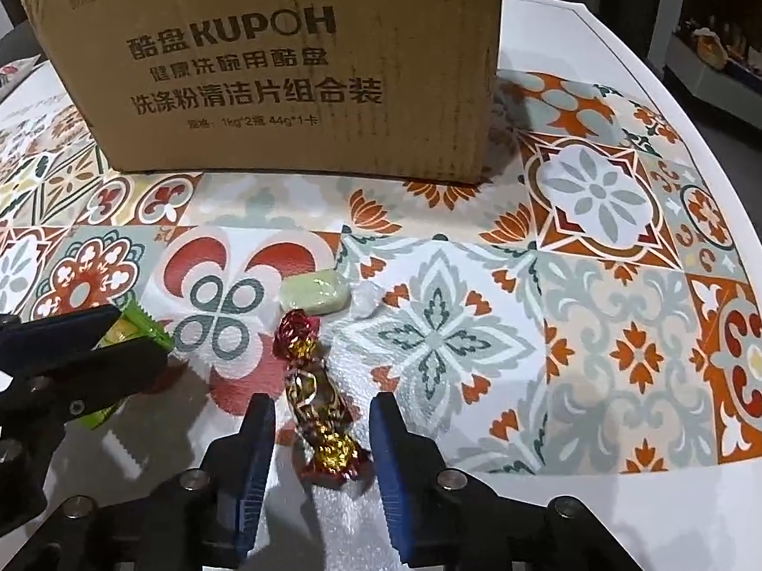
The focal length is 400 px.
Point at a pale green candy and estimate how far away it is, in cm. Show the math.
Location: (321, 293)
Opposite edges: (279, 300), (348, 287)
Apparent size = sqrt((348 - 279)^2 + (300 - 287)^2) = 70 px
Real size ≈ 2.8 cm
Distance = focal length * real size / apparent size = 400 * 2.8 / 70 = 16.0 cm
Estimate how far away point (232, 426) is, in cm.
14.4
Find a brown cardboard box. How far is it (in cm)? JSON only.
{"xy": [307, 21], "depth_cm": 13.1}
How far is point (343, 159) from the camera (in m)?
0.19
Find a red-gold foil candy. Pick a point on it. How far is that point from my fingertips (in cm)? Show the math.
Where the fingertips would meet: pixel (325, 406), depth ≈ 12.9 cm
Red-gold foil candy: pixel (339, 460), depth ≈ 12.1 cm
Ahead = object depth - fingertip depth = 12.1 - 12.9 = -0.8 cm
Right of the fingertips ≈ 0.4 cm
Down from the fingertips ≈ 1.6 cm
Distance = sqrt(ahead^2 + right^2 + down^2) = sqrt((-0.8)^2 + 0.4^2 + 1.6^2) = 1.8 cm
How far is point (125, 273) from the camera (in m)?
0.20
